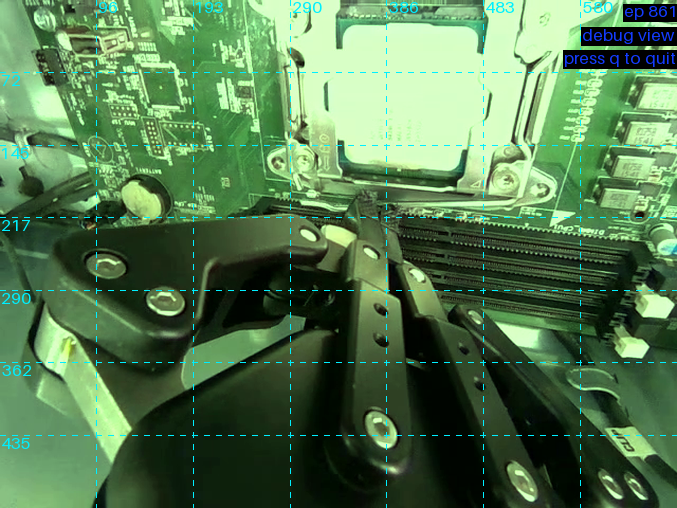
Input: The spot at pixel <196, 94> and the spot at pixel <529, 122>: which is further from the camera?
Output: spot at pixel <196, 94>
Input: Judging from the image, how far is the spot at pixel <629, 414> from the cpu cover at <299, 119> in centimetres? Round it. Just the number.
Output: 15
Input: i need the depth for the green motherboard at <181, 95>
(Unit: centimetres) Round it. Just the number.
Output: 16
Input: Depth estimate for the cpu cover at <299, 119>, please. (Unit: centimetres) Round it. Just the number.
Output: 14
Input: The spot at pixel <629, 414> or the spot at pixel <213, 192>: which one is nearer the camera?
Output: spot at pixel <629, 414>
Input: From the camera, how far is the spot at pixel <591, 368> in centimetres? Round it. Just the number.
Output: 16
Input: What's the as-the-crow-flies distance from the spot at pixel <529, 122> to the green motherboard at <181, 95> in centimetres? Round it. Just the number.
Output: 12
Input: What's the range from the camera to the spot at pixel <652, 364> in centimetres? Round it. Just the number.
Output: 16
